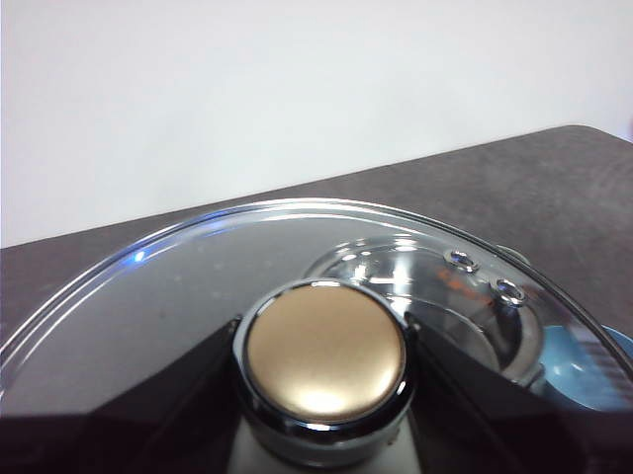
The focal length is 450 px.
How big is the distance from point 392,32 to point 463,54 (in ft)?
0.56

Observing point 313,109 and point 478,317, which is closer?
point 478,317

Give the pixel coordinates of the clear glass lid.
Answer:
(187, 296)

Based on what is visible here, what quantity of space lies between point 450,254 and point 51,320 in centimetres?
15.6

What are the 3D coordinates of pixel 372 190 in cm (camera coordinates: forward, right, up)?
(89.4, 9.7, 9.5)

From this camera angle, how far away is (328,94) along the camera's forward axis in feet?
2.79

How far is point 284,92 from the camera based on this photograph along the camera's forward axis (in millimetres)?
819

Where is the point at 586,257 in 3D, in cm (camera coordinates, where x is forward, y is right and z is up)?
(68.5, 39.7, -3.0)

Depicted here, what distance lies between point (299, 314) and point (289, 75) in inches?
30.13

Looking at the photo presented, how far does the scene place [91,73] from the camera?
69.9cm

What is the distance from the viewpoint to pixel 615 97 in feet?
3.65

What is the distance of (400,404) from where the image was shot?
3.64 inches

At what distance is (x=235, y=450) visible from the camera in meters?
0.11

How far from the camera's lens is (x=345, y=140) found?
0.92 meters

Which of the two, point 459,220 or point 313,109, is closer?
point 459,220

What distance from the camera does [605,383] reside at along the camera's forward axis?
0.15m

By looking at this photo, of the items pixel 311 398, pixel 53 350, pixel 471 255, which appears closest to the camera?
pixel 311 398

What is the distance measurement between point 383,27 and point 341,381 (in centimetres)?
83.0
